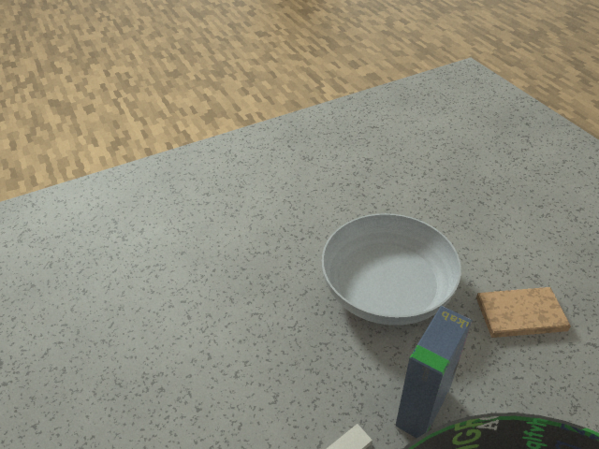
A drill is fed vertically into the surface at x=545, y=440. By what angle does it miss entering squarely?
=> 81 degrees
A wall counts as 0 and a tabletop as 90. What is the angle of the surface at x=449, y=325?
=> 90 degrees
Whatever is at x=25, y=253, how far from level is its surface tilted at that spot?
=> 0 degrees
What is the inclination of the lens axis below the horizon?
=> 45 degrees
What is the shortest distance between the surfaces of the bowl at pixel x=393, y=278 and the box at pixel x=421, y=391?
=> 28 mm
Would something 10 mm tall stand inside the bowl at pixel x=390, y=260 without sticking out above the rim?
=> yes
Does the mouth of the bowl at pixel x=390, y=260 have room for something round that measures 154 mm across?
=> no
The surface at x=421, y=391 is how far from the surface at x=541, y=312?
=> 134 mm
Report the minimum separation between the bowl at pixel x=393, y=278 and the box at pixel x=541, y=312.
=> 20 mm
